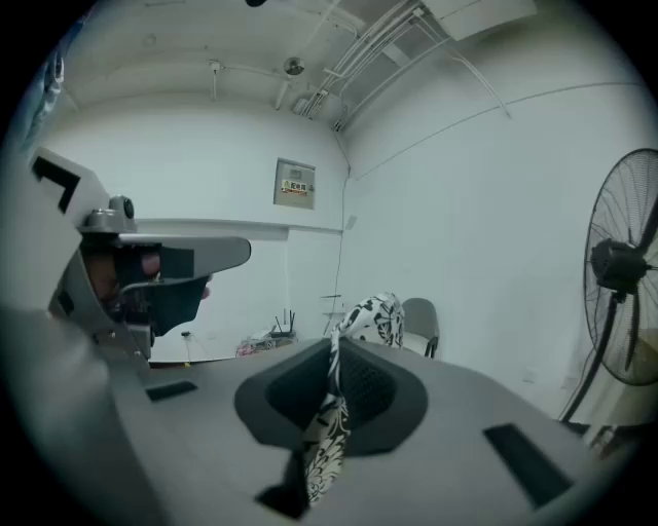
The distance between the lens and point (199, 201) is 1.16 m.
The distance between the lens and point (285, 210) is 1.57 m.
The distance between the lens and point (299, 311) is 1.64 m.
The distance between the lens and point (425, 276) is 1.15 m.
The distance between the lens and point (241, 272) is 1.43 m.
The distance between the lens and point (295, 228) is 1.67 m.
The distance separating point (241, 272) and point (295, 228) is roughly 0.74 m.
